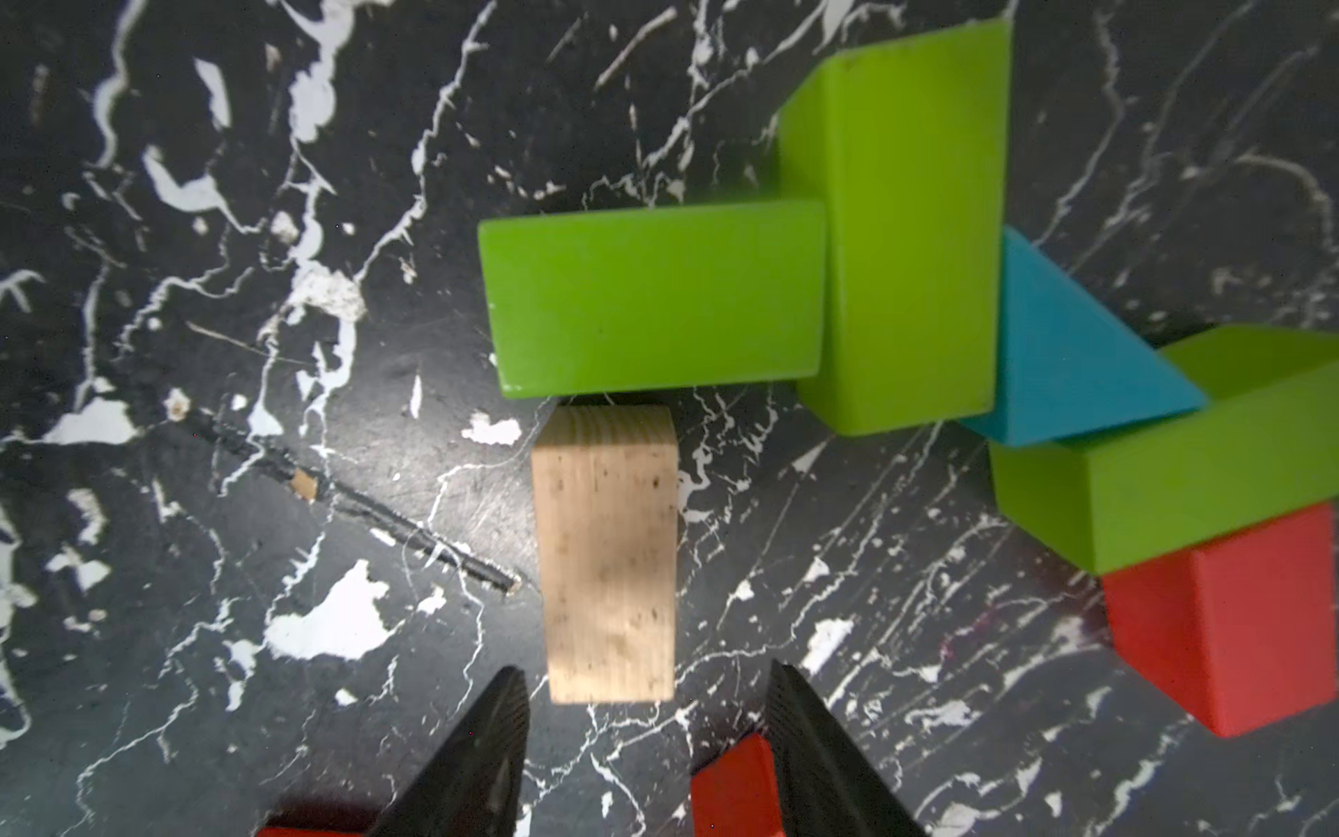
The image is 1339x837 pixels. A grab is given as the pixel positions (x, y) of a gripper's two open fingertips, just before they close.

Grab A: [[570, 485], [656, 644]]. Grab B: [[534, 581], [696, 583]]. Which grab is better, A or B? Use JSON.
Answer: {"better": "B", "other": "finger_hits_object"}

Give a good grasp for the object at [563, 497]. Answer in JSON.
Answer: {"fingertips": [[517, 531], [711, 528]]}

